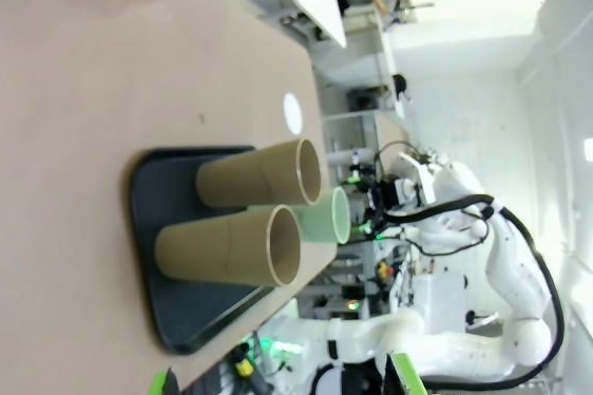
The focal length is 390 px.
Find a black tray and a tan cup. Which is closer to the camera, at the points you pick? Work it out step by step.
Black tray: pixel (190, 311), depth: about 50.1 cm
Tan cup: pixel (247, 247), depth: about 37.2 cm
Compare the depths: 37.2 < 50.1
Closer to the camera: tan cup
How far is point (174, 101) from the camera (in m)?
0.500
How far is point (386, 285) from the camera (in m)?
2.317
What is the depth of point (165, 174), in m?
0.475
